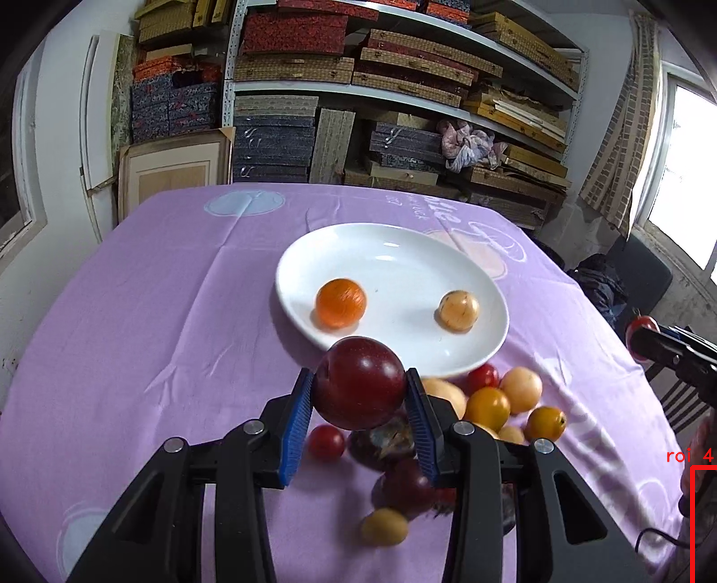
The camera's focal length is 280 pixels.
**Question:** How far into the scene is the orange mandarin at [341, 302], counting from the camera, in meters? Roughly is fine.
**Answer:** 0.24 m

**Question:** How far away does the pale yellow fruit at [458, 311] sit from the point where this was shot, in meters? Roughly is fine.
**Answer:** 0.27 m

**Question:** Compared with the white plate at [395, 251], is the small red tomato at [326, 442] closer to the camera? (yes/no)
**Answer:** yes

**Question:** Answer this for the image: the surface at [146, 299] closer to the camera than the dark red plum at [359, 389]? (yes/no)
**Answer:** no

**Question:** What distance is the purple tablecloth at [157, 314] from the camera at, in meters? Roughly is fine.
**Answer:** 0.24 m

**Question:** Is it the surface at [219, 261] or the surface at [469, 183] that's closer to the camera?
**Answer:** the surface at [219, 261]

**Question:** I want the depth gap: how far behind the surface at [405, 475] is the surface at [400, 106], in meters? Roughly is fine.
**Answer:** 0.98 m

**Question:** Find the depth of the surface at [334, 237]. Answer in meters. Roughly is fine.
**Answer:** 0.36 m

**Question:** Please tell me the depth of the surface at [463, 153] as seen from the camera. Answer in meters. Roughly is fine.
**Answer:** 1.11 m

